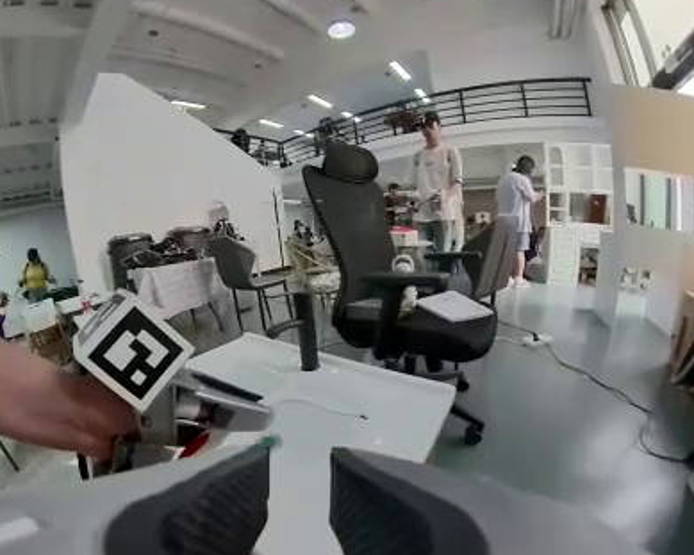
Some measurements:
Between the spot at (236, 314) and the spot at (518, 291), the object deeper in the scene is the spot at (518, 291).
The distance separating the spot at (184, 231) and the spot at (68, 325) is roughly 2.0 m.
The nearer to the camera, of the spot at (68, 325) and the spot at (523, 209), is the spot at (68, 325).
Measured from the camera, the spot at (354, 213) is 1.1 m away.
The spot at (157, 122) lies at roughly 3.2 m from the camera.
The z-distance from the camera to the spot at (184, 231) is 3.2 m.
distance from the spot at (523, 209) to the spot at (518, 291) is roughly 1.0 m
The spot at (157, 122) and the spot at (354, 213) are 4.1 m apart.
